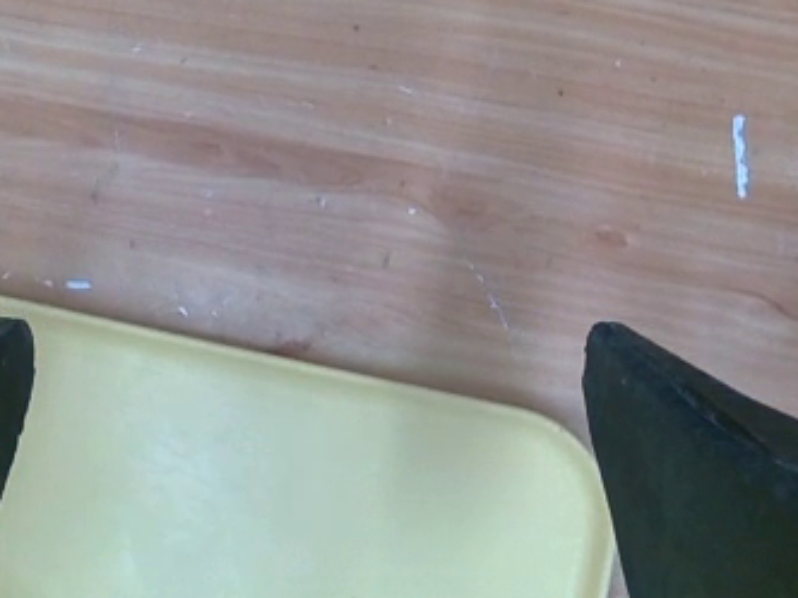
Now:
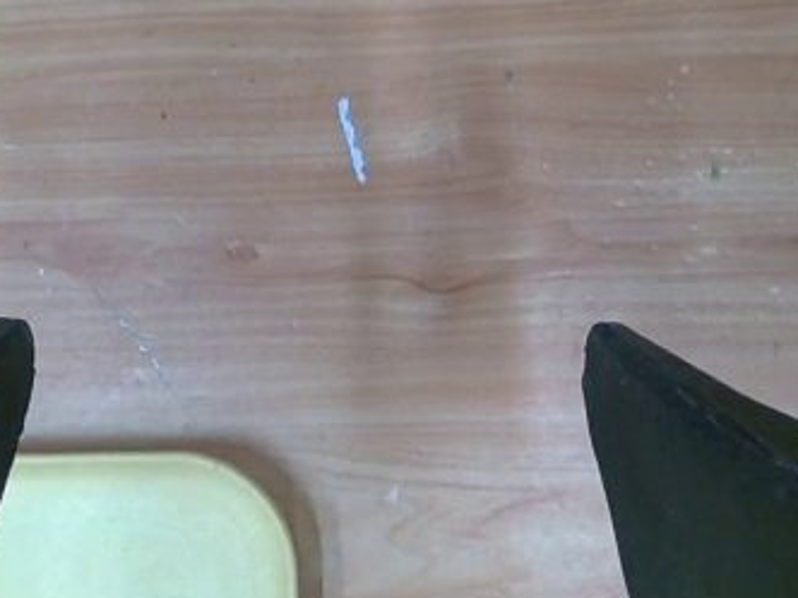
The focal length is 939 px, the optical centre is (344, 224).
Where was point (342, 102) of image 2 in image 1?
[737, 118]
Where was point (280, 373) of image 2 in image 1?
hidden
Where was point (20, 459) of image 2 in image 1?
[360, 381]
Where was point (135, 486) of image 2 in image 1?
[464, 432]
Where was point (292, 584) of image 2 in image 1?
[604, 559]
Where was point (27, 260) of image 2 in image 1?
[401, 198]
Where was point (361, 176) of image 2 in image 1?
[742, 192]
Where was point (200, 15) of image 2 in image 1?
[616, 7]
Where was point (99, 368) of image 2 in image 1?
[449, 314]
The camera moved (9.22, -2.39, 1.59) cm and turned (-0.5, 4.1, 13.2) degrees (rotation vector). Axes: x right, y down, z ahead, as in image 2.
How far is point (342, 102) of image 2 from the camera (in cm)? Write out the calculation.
In image 1: (737, 118)
Lens distortion: small
Corrected for the turn = (737, 118) rotated by (0.5, -4.1, -13.2) degrees = (627, 35)
Disparity in x = 627 - 342 = 285 px
Pixels from centre = 627 - 344 = 283 px
Depth = (focal length * move right - pixels from centre * move ahead) / disparity = (939 * 9.22 - 283 * 1.59) / 285 = (8657.58 - 449.97) / 285 = 8207.61 / 285 = 28.8 cm
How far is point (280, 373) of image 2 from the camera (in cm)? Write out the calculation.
In image 1: hidden, so can't triangulate
Depth by eye: about 28.1 cm
